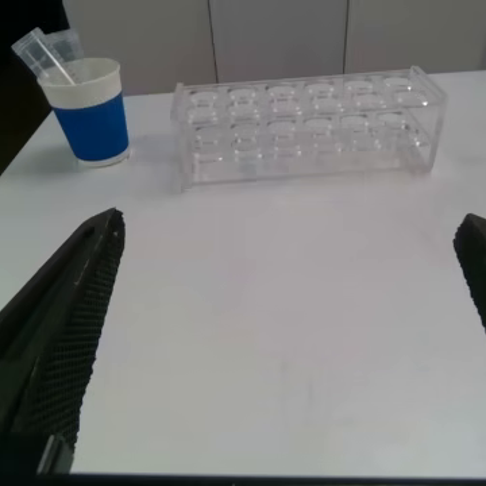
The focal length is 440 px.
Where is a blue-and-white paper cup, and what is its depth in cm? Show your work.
Pixel: (87, 103)
Edges: (77, 59), (90, 164)
Apparent size = sqrt((90 - 77)**2 + (164 - 59)**2) = 106 px
Physical size ~ 10.6 cm
Distance from the camera = focal length * physical size / apparent size = 440 * 10.6 / 106 = 44.0 cm
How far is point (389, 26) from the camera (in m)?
1.199
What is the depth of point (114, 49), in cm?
115.2
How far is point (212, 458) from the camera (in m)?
0.223
